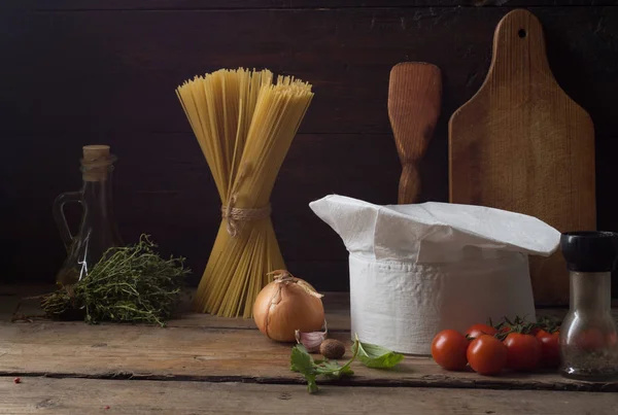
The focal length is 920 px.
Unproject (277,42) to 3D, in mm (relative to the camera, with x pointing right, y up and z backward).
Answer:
(-53, 275, -1539)

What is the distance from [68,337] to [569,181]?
79 centimetres

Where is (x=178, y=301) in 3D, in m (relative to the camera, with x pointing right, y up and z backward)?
(-0.20, -0.14, -1.42)

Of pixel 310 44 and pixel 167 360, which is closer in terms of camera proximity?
pixel 167 360

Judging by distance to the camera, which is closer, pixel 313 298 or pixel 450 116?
pixel 313 298

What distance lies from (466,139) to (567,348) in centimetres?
47

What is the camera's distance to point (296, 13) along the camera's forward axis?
5.01 ft

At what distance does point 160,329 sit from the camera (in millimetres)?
1323

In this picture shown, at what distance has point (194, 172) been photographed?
5.21 feet

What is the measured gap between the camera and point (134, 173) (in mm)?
1595

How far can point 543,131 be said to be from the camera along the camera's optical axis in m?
1.44

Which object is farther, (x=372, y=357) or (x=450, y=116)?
(x=450, y=116)

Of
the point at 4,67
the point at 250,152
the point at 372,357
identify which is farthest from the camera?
the point at 4,67

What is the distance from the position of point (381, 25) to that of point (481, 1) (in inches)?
6.6

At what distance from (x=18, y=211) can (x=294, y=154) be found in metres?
0.50

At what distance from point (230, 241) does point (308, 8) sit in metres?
0.42

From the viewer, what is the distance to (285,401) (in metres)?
1.02

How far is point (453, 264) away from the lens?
112 centimetres

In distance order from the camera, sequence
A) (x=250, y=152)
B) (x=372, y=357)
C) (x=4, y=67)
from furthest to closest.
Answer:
(x=4, y=67)
(x=250, y=152)
(x=372, y=357)

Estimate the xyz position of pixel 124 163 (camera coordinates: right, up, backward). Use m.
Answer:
(-0.32, 0.08, -1.59)

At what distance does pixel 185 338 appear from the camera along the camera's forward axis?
127cm

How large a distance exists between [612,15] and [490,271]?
594mm

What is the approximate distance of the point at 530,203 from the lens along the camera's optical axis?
1.44m
